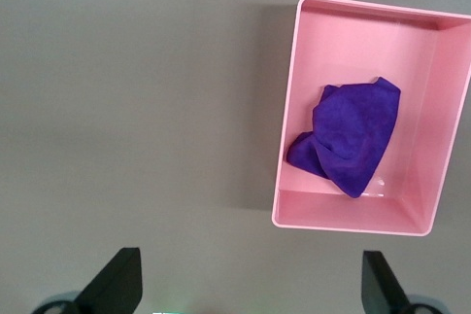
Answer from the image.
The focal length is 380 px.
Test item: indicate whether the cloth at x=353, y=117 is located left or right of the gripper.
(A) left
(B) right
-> (B) right
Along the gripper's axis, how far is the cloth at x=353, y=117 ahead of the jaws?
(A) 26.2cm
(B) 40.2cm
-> (B) 40.2cm
